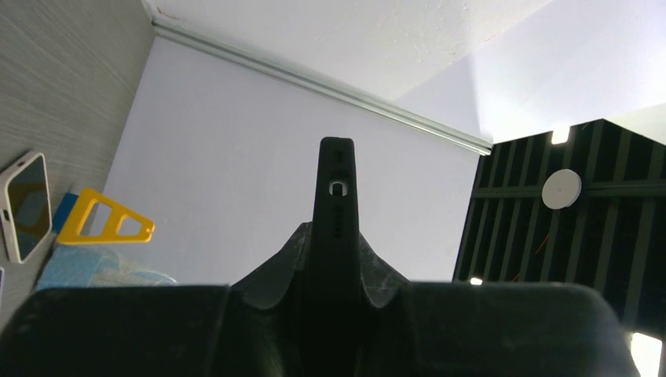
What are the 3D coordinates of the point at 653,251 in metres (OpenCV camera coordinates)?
(1.463, 0.284, 1.535)

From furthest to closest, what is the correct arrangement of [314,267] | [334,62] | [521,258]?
[521,258] > [334,62] > [314,267]

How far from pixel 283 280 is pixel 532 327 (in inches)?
2.41

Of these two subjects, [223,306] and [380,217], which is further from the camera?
[380,217]

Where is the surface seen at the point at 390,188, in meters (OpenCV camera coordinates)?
(0.162, -0.002, 0.951)

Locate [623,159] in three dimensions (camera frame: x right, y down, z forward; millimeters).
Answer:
(1526, -160, 1763)

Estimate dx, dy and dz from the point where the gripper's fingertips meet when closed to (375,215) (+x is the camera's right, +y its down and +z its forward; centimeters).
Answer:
(11.9, 5.3, 78.6)

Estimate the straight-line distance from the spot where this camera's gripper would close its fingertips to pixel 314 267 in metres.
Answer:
0.064

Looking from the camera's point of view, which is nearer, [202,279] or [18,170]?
[18,170]

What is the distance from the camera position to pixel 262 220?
84.6 cm

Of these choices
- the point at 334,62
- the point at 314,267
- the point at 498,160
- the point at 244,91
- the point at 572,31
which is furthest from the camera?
the point at 498,160

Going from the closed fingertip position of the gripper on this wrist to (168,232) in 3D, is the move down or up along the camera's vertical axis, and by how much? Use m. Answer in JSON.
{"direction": "down", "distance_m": 0.080}

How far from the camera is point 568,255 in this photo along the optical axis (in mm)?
2001

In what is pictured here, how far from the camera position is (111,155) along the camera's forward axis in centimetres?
70.7

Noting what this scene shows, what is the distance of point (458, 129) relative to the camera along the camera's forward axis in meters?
0.974

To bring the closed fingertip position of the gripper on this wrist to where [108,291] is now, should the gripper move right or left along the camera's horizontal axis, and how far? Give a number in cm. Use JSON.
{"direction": "left", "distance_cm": 2.0}

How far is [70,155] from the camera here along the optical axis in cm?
53.4

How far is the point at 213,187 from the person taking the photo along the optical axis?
0.813 metres

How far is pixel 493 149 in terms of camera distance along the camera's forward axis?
265.3 centimetres

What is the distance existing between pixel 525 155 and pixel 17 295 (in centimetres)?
263.1

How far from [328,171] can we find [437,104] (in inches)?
32.31

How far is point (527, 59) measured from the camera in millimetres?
585

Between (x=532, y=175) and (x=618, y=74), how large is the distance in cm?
195.1

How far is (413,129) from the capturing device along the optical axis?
3.200 feet

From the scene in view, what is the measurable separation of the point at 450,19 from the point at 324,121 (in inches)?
16.83

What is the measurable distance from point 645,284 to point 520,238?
78.4 cm
